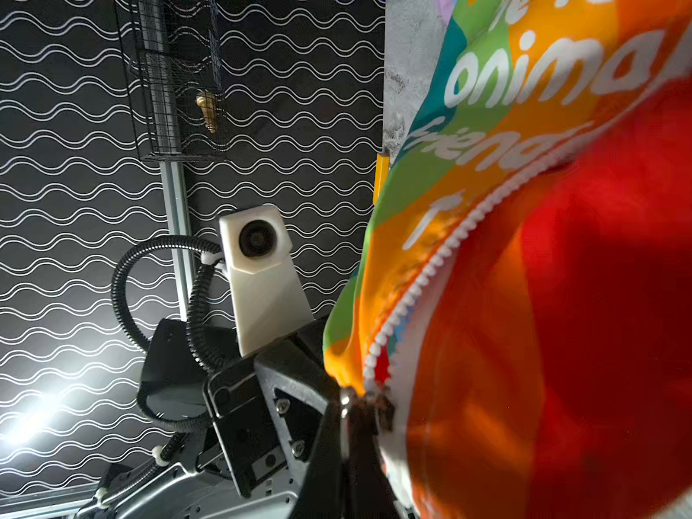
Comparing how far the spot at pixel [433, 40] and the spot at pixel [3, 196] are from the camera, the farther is the spot at pixel [3, 196].
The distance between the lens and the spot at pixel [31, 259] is 516 mm.
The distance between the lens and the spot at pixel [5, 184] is 483 mm.
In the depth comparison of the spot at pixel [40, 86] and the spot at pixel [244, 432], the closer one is the spot at pixel [244, 432].
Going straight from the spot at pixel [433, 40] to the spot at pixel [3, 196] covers 719 mm.
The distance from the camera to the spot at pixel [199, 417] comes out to 211 mm.
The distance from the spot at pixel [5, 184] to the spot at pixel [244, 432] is 652 mm.
